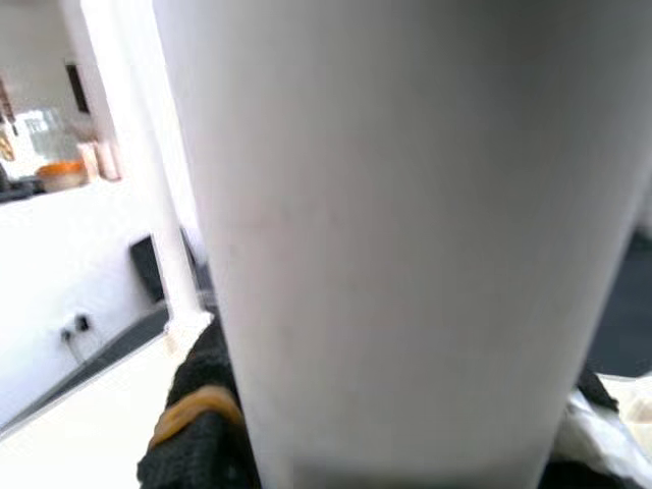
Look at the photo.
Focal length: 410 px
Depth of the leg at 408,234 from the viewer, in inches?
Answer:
About 2 inches.
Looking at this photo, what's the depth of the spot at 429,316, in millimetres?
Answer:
54 millimetres, roughly.
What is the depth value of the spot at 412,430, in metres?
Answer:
Looks like 0.06 metres.
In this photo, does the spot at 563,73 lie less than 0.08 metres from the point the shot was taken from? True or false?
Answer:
True
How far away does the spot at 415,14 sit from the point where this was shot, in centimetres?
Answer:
Depth: 5 centimetres.
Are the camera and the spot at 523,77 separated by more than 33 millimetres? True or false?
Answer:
True
